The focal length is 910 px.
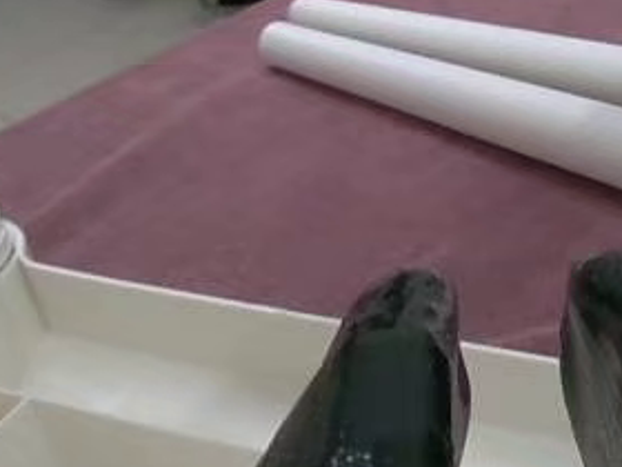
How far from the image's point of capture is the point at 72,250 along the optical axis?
0.409 metres

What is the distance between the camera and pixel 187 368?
30.7cm

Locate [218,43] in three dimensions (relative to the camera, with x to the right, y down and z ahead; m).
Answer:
(-0.057, -0.120, 0.582)

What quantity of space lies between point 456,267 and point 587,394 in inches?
10.44

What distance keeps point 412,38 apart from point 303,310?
0.210 metres

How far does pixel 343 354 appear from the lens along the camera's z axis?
8.2cm

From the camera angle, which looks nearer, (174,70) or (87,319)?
(87,319)

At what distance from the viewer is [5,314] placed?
32.0 cm

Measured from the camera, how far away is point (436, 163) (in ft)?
1.353

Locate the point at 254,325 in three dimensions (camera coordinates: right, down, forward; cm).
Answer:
(-1.7, 2.9, 29.3)

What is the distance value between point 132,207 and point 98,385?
0.136m

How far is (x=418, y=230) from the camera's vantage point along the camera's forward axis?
37.4cm

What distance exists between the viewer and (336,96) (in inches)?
19.32

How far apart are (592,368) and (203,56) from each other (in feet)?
1.674

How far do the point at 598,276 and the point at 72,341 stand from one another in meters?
0.274

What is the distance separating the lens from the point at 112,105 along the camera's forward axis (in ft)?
1.749

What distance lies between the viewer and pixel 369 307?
0.090 meters

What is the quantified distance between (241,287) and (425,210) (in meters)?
0.085

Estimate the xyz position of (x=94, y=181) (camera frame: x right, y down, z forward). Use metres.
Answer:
(-0.105, -0.026, 0.463)
